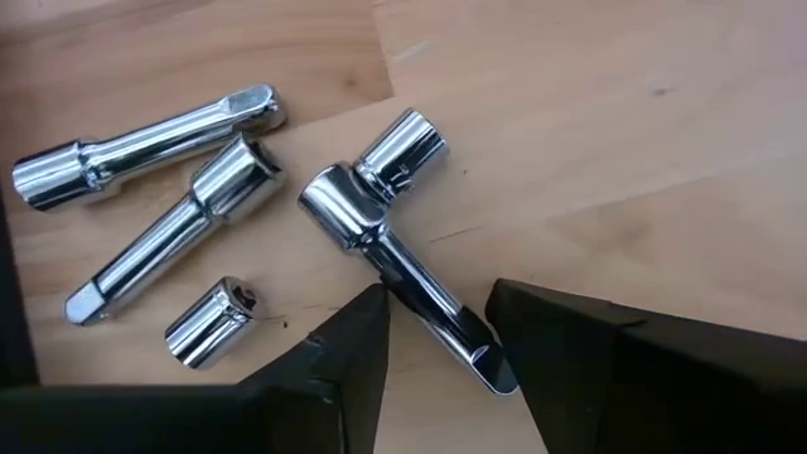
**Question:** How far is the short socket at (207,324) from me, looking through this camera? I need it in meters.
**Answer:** approximately 0.103 meters

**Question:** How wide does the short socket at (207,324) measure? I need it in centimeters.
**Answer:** approximately 1.4 centimeters

